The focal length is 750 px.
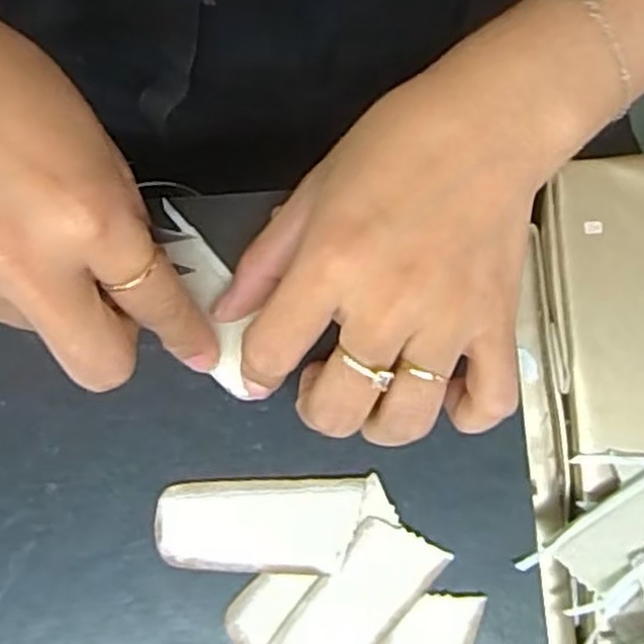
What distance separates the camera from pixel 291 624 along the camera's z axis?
270 millimetres

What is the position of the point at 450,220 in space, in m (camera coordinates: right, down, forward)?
(0.040, -0.031, 0.230)

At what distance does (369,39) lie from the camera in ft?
1.206

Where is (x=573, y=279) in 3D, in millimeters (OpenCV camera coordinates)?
(104, -18, 309)

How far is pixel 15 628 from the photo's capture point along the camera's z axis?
269 millimetres

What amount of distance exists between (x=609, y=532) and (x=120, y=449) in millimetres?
183

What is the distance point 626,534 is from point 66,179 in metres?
0.233

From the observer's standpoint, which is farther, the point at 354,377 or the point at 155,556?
the point at 155,556

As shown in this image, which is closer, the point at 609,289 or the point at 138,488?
the point at 138,488

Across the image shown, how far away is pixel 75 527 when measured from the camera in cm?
27.4

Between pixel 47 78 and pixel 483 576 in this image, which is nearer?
pixel 47 78

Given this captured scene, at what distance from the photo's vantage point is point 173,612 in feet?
0.892

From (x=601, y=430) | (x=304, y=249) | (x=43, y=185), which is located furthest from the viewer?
(x=601, y=430)

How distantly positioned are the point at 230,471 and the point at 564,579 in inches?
5.64

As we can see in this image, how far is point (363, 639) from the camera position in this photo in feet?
0.888

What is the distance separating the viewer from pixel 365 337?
0.230m

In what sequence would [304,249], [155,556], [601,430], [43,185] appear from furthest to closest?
[601,430] > [155,556] > [304,249] > [43,185]

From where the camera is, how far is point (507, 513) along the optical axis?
0.926ft

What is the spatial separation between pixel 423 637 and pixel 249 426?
3.81 inches

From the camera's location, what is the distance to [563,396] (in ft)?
1.013

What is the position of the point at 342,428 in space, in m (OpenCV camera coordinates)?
(0.006, 0.033, 0.236)

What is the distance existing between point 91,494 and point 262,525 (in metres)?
0.062

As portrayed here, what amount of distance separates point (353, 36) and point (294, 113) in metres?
0.072
